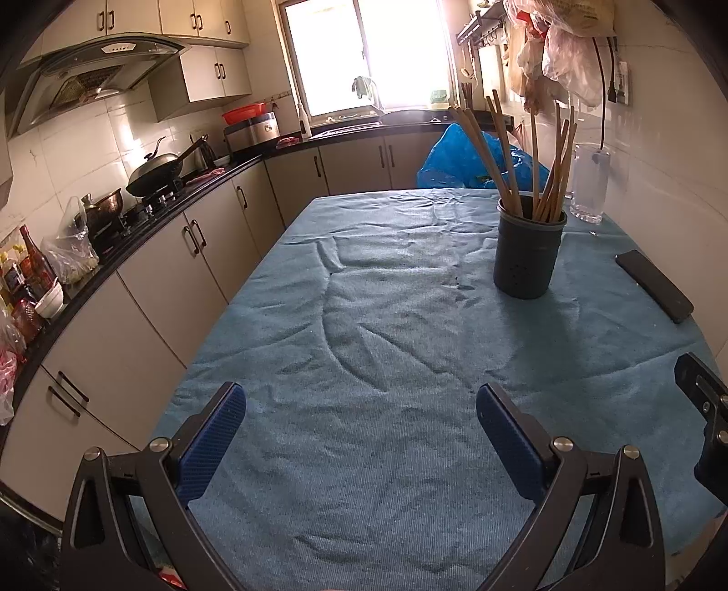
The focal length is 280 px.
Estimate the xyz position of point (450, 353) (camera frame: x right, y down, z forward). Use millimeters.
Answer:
(84, 47, 253)

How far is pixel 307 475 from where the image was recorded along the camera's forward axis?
0.593ft

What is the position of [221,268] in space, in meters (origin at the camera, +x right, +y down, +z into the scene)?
(-0.640, -0.164, 1.157)

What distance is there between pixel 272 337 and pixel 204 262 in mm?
951

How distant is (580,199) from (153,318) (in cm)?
124.5

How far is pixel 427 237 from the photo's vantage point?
0.42 meters

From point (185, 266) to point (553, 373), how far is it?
1.15 m

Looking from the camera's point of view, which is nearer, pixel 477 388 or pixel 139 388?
pixel 477 388

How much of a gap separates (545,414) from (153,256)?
108.8 centimetres

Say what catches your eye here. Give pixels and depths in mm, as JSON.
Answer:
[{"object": "blue cloth", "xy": [364, 364], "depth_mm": 260}]

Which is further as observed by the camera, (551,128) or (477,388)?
(551,128)

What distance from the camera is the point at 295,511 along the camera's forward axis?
0.515 feet

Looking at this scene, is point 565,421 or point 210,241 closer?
point 565,421

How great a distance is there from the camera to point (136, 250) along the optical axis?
0.69 meters

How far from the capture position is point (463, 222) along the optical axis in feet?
1.47

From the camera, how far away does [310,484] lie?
17.4 centimetres

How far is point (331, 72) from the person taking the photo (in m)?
1.53

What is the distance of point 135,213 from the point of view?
96.5 cm
